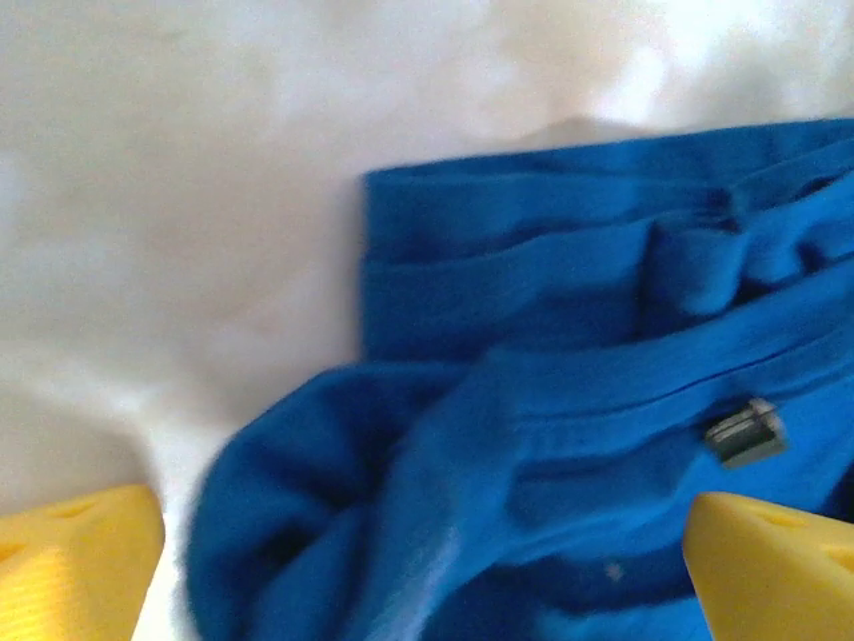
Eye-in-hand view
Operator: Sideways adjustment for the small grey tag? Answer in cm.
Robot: right by 7.5
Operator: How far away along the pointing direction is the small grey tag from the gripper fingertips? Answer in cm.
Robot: 3.0
